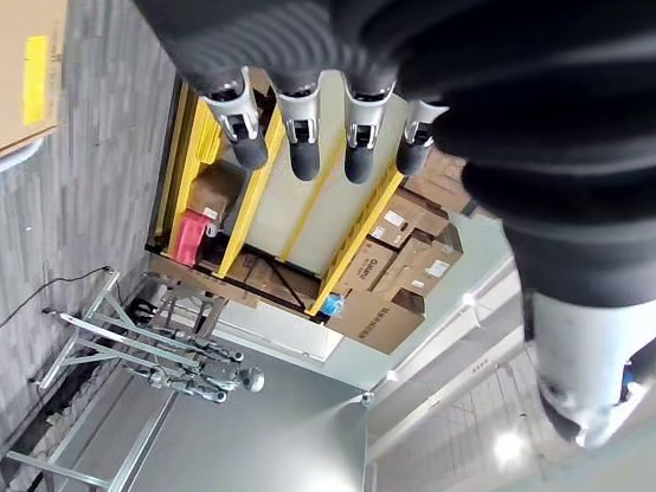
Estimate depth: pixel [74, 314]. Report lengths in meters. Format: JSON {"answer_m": 2.07}
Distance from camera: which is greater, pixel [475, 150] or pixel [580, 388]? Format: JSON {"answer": "pixel [580, 388]"}
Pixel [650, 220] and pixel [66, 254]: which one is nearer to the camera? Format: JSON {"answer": "pixel [650, 220]"}
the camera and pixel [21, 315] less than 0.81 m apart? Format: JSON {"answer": false}
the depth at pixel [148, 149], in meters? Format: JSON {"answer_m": 2.02}
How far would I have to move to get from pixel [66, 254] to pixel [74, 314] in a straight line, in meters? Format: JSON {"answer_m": 0.53}
